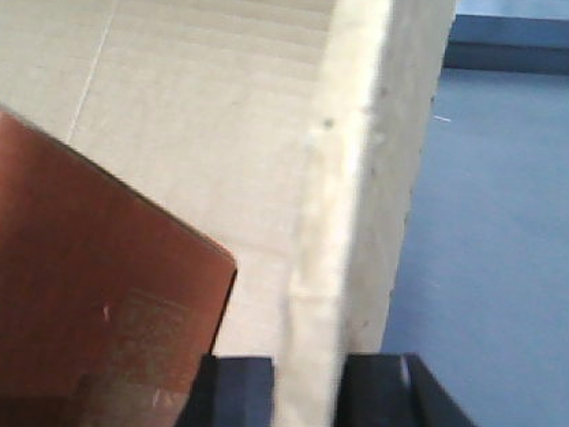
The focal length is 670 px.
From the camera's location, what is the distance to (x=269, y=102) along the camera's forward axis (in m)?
0.303

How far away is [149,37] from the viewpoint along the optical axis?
315 millimetres

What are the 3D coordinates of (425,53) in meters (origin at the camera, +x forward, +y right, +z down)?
(0.140, 0.029, -0.033)

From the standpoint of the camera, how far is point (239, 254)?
292 mm

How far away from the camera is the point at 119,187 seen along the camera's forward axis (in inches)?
6.88

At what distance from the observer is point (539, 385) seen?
1.790 feet

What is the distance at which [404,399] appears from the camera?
9.6 cm

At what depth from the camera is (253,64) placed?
30.4cm

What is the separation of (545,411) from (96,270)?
18.15 inches

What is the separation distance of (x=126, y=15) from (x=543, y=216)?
0.476 metres

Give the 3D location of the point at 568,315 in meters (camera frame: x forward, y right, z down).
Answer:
(0.582, 0.246, 0.089)

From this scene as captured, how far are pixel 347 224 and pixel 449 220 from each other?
59.3 centimetres

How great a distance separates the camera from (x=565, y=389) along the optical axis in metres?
0.540

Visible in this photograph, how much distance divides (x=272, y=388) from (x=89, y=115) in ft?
0.790

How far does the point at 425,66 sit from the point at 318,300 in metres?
0.076

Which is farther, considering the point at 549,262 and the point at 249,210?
the point at 549,262

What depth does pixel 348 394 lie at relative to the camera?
0.095 meters

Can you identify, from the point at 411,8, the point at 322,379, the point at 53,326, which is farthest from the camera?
the point at 53,326

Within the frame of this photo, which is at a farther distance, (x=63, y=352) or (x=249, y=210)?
(x=249, y=210)

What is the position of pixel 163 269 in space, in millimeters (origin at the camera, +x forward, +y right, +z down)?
(208, -37, 17)

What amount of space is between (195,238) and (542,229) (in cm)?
50.3

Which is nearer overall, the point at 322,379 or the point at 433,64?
the point at 322,379

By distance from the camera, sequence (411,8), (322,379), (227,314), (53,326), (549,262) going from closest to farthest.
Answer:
(322,379), (411,8), (53,326), (227,314), (549,262)
